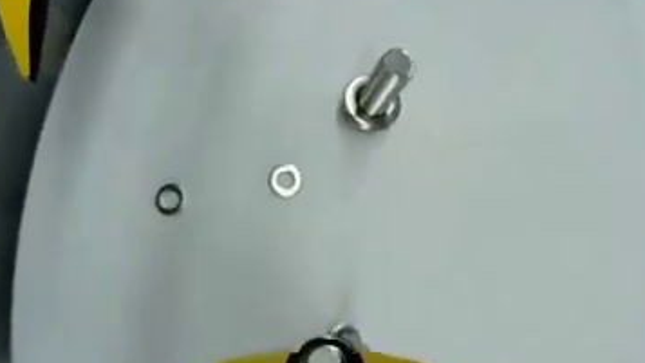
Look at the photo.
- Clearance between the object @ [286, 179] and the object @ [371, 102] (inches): 1.7
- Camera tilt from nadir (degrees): 14
